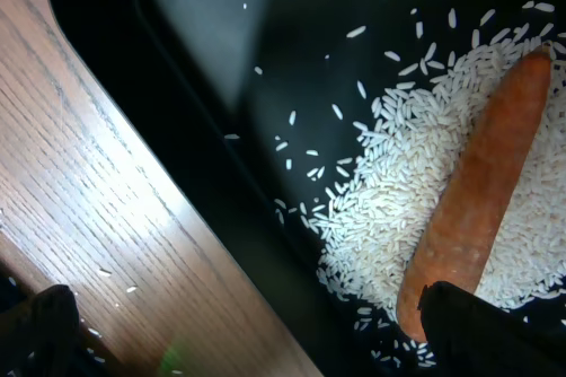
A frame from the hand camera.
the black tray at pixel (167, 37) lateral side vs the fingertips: left
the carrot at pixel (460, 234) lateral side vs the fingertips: right
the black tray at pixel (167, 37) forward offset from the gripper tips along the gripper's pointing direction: 8.3 cm
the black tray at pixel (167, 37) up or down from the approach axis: up
